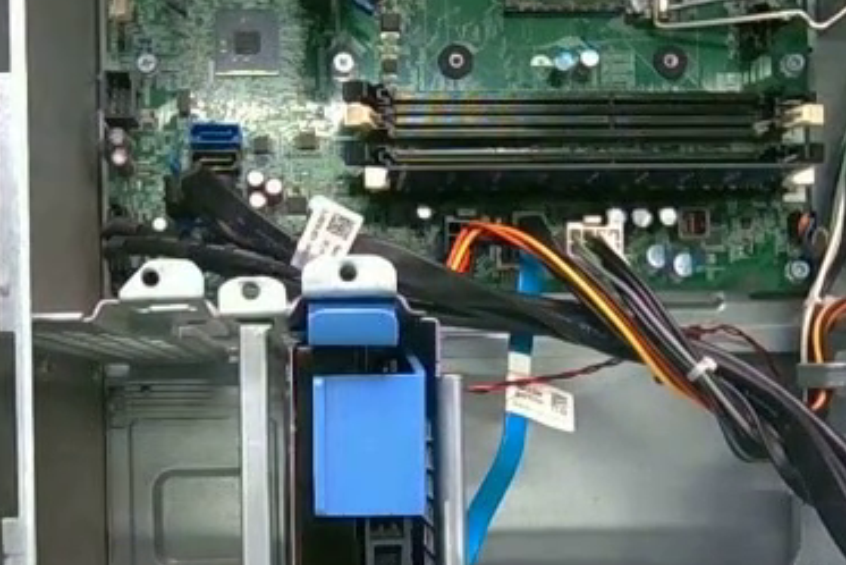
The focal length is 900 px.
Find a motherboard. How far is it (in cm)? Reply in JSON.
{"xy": [413, 41], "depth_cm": 31.0}
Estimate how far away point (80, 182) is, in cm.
27.2
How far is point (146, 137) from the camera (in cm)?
30.4
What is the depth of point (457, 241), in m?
0.277
